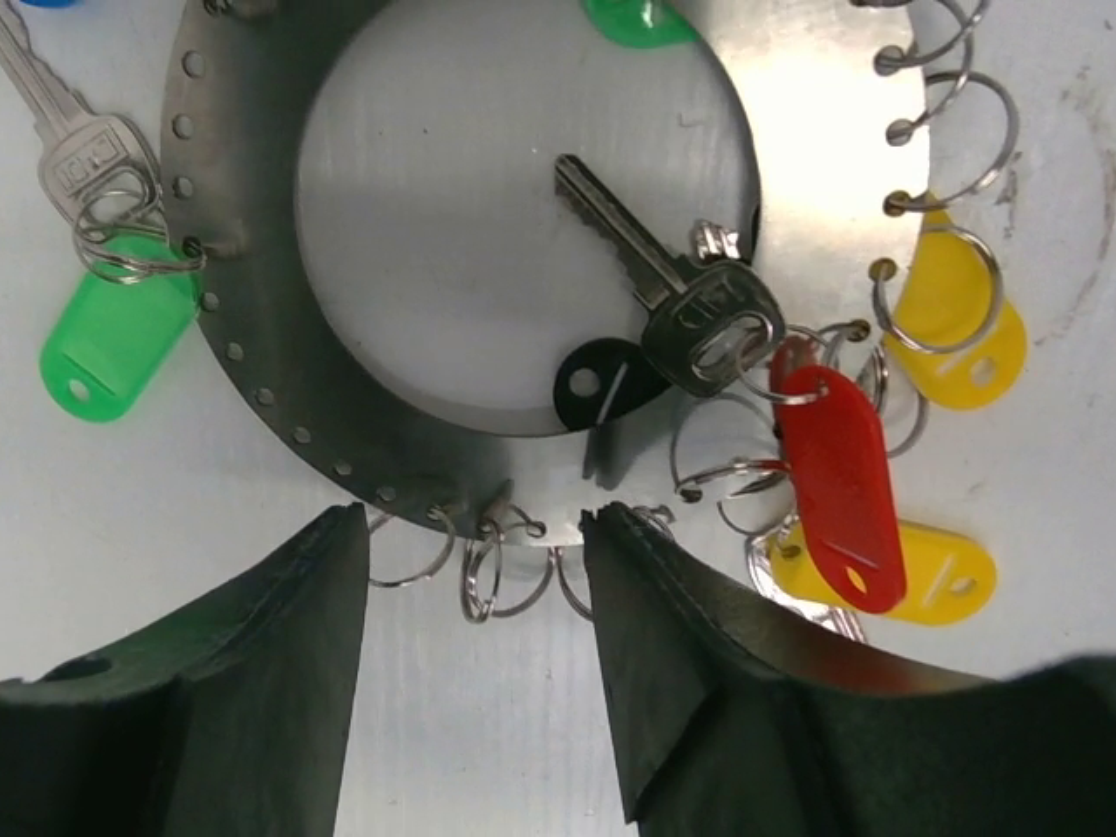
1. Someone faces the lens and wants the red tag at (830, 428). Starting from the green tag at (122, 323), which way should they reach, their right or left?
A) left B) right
A) left
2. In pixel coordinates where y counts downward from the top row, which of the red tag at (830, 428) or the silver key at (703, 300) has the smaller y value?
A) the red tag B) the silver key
B) the silver key
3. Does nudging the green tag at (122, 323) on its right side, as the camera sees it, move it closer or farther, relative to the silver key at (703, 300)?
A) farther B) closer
A) farther
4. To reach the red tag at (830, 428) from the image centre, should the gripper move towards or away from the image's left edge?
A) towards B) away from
B) away from
